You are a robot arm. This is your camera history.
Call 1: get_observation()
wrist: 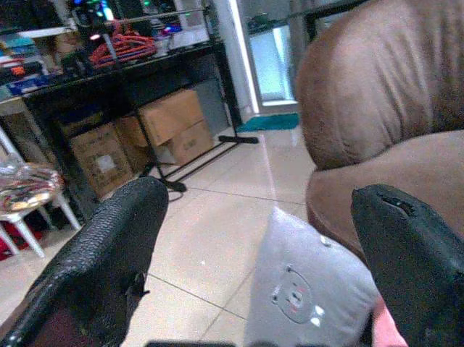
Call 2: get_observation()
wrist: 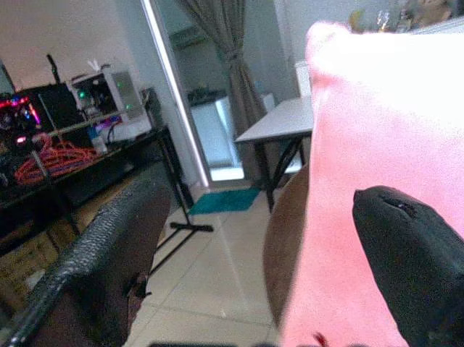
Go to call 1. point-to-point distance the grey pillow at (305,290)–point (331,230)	13cm
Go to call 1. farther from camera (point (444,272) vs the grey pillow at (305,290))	the grey pillow at (305,290)
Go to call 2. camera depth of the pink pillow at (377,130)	21cm
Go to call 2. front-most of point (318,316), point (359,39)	point (318,316)
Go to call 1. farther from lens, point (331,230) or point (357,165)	point (357,165)
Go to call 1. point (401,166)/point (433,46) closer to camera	point (401,166)
